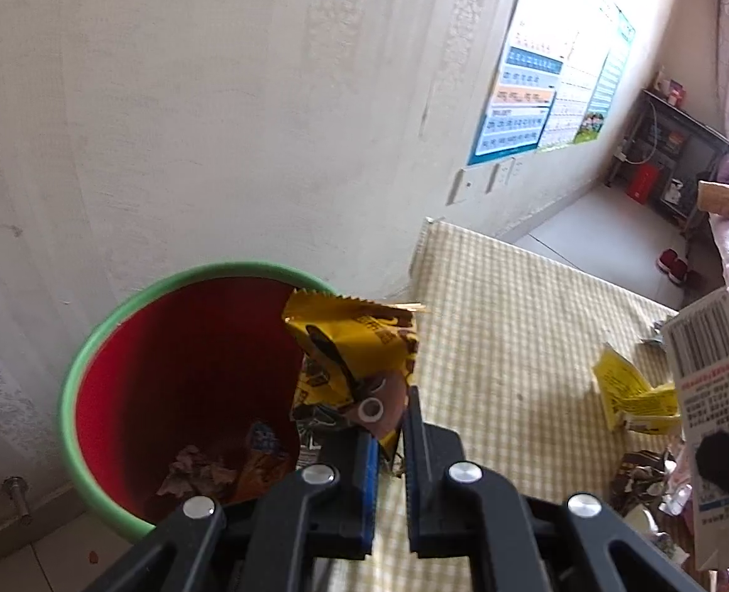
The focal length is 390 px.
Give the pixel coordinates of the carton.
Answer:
(722, 384)

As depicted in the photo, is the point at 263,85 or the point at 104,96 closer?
the point at 104,96

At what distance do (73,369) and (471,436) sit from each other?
0.993 feet

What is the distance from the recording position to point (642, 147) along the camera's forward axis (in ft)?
6.396

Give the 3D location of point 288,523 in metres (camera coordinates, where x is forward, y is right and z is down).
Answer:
(0.064, -0.015, 0.043)

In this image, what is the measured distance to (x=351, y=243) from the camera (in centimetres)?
67.0

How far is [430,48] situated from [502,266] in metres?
0.349

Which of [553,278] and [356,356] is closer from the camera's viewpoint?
[356,356]

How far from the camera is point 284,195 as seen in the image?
493 mm

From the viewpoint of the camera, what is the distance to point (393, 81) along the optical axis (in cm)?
49.1

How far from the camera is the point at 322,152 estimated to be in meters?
0.493

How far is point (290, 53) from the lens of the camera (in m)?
0.360

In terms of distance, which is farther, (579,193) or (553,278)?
(579,193)

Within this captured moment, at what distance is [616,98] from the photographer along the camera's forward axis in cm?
134.3

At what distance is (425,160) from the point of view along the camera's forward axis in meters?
0.672

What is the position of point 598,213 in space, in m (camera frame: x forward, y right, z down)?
(1.733, 1.220, -0.439)

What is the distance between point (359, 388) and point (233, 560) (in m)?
0.058

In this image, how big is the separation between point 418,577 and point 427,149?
64.0 centimetres
